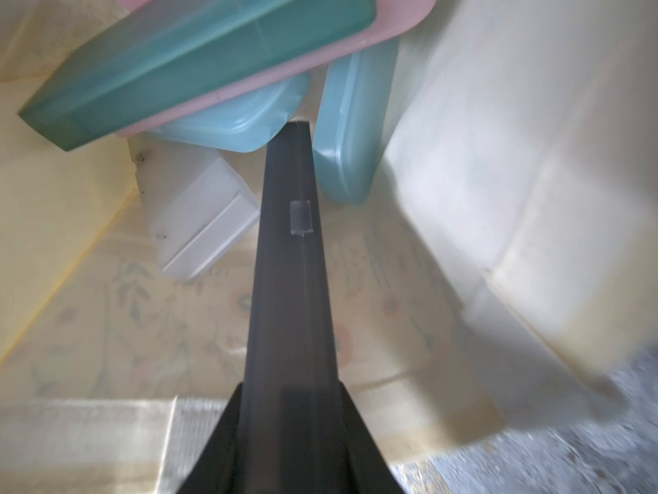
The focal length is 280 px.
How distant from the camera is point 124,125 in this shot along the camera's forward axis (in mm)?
109

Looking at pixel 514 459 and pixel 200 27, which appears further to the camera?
pixel 514 459

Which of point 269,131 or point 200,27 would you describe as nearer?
point 200,27

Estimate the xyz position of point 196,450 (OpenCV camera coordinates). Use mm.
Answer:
(-65, 92, 129)

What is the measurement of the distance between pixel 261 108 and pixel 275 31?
2.24 inches

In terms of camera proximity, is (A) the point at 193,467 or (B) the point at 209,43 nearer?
(A) the point at 193,467

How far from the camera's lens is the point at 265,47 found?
0.290 feet

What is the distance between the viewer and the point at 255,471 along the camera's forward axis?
2.41 inches

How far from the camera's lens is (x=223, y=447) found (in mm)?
65

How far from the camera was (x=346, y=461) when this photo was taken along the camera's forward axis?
0.065 m

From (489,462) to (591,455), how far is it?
6.0cm

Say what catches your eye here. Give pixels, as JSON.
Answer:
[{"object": "long dark grey pencil case", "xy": [290, 257]}]

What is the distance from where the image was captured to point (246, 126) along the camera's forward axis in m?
0.127

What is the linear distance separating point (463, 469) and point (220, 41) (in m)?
0.286

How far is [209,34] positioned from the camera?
85mm

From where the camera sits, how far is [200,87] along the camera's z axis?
0.317 feet

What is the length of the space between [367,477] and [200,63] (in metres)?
0.125

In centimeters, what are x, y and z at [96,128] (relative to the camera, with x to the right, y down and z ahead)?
(-10.2, -4.8, 10.7)
